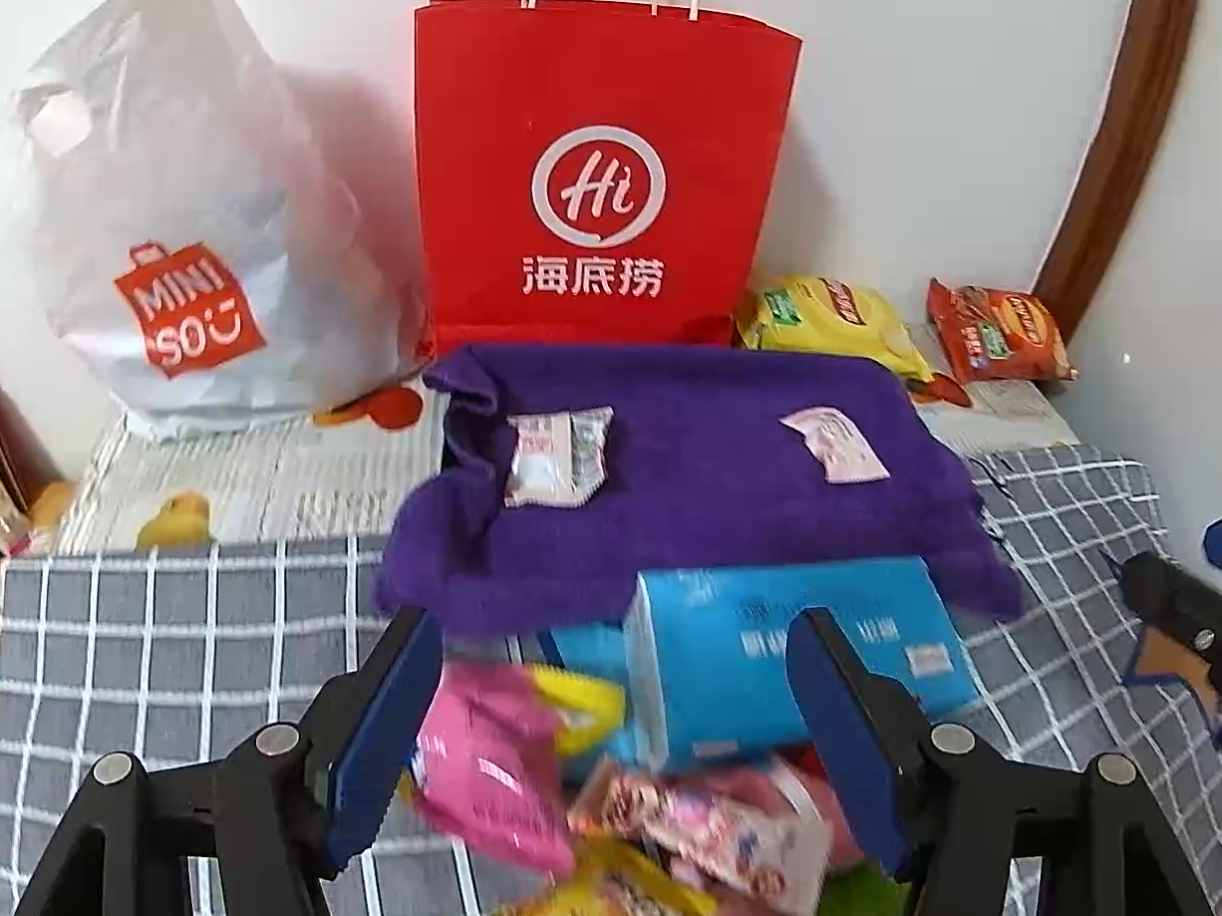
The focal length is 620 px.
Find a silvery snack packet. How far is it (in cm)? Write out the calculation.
Pixel: (554, 453)
Edge pixels: (558, 507), (560, 412)
Size in pixels = √((560 - 558)² + (507 - 412)²) = 95 px
True size ≈ 6.0 cm
Distance = focal length × true size / size in pixels = 620 × 6.0 / 95 = 39.2 cm
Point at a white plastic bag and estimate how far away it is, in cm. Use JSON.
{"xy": [165, 214], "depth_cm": 25.3}
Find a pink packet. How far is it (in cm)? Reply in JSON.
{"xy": [835, 445], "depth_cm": 40.8}
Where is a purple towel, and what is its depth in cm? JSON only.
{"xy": [706, 484], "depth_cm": 39.1}
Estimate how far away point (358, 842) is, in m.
0.066
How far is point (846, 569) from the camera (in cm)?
28.2
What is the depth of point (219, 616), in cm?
27.7
